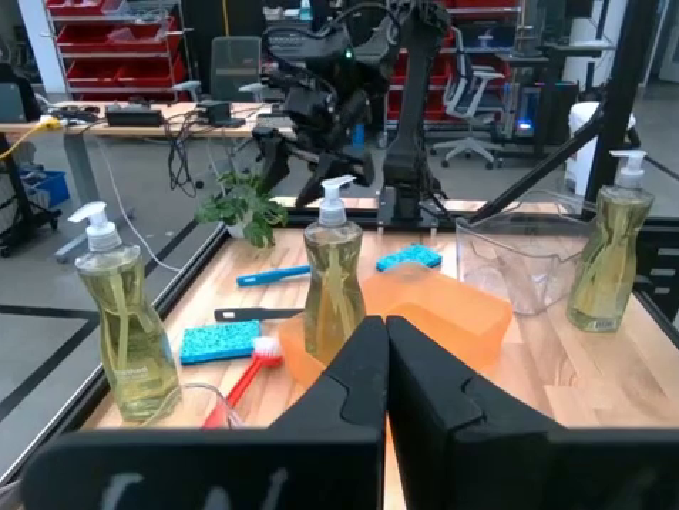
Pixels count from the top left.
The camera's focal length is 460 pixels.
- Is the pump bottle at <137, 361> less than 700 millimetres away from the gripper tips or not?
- yes
